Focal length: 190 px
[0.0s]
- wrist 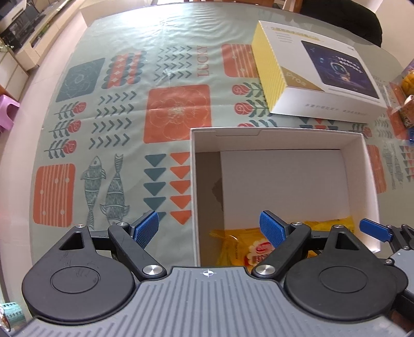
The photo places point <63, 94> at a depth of 10 inches.
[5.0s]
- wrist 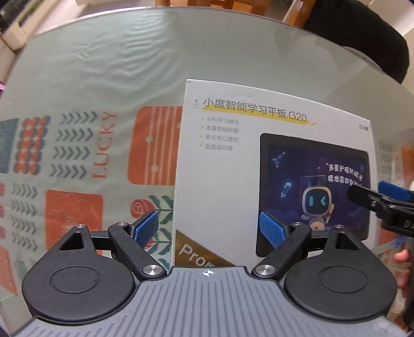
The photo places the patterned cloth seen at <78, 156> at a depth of 8 inches.
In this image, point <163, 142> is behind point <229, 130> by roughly 2 inches.
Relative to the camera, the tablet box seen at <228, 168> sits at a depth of 6 inches.
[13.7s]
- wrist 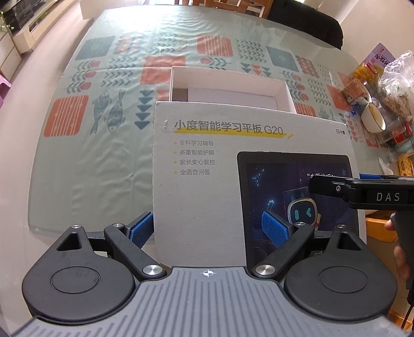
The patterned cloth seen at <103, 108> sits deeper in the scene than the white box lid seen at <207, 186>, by 6 inches.
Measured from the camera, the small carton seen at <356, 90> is 17 inches away.
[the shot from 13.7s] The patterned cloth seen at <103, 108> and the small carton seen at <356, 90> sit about 27 inches from each other.
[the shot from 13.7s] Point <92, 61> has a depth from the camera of 13 inches.
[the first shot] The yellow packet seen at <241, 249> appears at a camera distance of 7 inches.
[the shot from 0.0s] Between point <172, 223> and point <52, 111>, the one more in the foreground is point <172, 223>.
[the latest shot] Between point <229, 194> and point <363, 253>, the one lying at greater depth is point <229, 194>.
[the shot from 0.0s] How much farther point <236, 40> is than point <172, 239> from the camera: 4 inches.
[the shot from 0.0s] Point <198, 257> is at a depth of 6 inches.
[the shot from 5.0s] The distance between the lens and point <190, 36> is 9 inches.
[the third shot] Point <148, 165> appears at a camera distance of 12 inches.
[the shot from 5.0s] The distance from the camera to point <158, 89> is 9 inches.
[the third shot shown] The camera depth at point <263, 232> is 6 inches.
